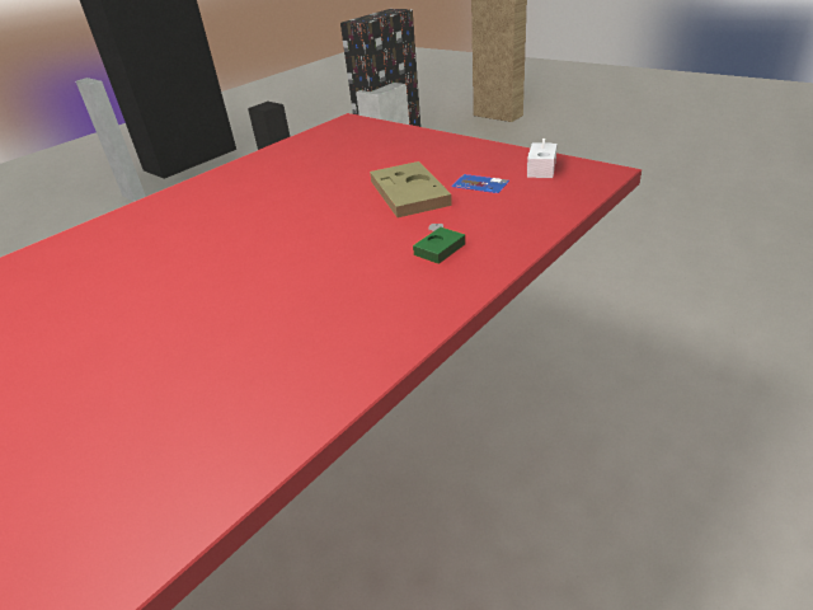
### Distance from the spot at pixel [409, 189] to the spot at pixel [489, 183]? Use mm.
approximately 143 millimeters

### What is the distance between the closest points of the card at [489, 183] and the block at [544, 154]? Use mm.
approximately 32 millimeters

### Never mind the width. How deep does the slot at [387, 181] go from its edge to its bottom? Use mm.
approximately 4 millimeters

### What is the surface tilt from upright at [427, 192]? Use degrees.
approximately 89°

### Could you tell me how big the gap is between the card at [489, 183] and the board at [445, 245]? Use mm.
approximately 161 millimeters

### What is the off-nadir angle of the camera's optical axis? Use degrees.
approximately 54°

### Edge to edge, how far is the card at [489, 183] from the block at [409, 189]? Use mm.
approximately 27 millimeters

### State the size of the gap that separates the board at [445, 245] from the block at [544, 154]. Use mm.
approximately 241 millimeters

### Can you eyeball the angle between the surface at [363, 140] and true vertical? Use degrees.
approximately 90°

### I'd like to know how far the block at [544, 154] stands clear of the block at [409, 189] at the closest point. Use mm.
approximately 154 millimeters

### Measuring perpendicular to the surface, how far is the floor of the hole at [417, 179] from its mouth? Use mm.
approximately 9 millimeters

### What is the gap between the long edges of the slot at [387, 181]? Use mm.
approximately 17 millimeters

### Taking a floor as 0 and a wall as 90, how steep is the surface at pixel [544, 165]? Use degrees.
approximately 89°

